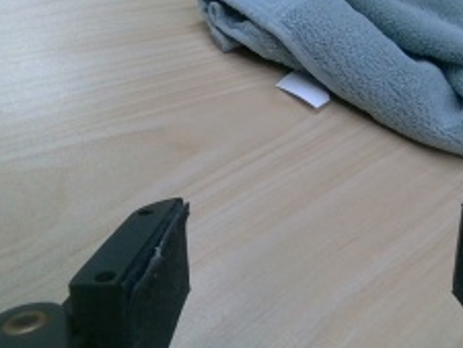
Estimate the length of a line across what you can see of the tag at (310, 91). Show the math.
Actual size ~ 2.9 cm
Opposite edges: (286, 77), (328, 102)
Size in pixels = sqrt((328 - 286)**2 + (102 - 77)**2) = 49 px
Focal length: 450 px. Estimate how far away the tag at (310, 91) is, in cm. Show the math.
Depth = focal length * actual size / size in pixels = 450 * 2.9 / 49 = 26.6 cm
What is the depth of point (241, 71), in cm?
25.6
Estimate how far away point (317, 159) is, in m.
0.226
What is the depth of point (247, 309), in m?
0.161
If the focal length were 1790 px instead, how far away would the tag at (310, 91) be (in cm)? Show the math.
Depth = focal length * actual size / size in pixels = 1790 * 2.9 / 49 = 105.9 cm
